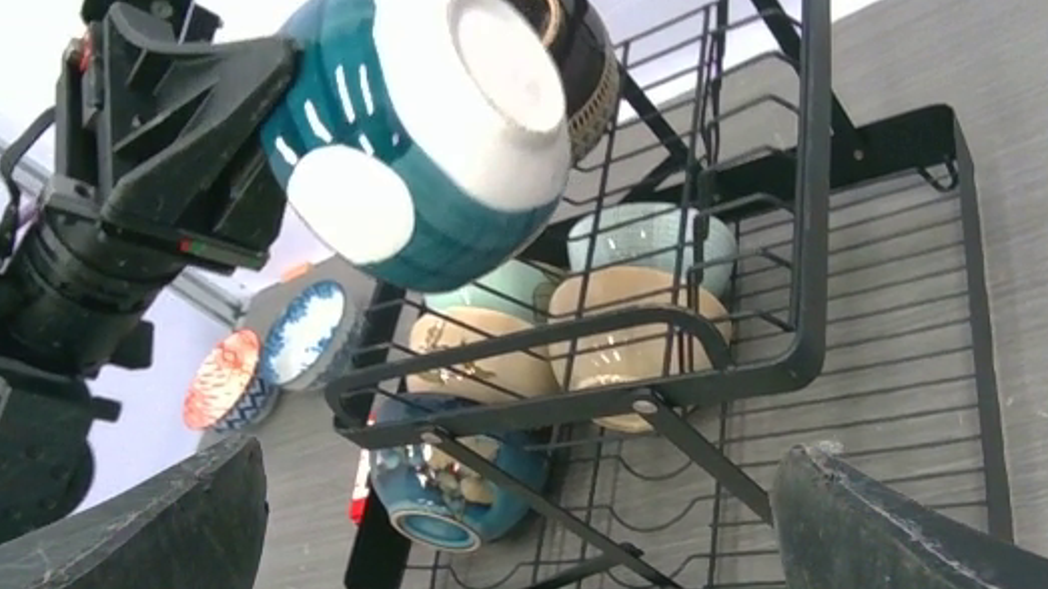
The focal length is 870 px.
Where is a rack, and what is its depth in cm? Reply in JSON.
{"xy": [636, 487], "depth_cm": 56.7}
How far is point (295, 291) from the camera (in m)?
1.036
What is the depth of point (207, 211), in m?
0.302
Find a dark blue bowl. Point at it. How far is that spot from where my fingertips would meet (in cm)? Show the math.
Where the fingertips would meet: at (516, 463), depth ≈ 14.9 cm
Dark blue bowl: at (417, 125), depth ≈ 25.6 cm
Ahead = object depth - fingertip depth = 25.6 - 14.9 = 10.7 cm
Right of the fingertips ≈ -3.1 cm
Down from the fingertips ≈ -8.7 cm
Distance = √(ahead² + right² + down²) = √(10.7² + (-3.1)² + (-8.7)²) = 14.1 cm
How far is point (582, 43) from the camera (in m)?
0.395
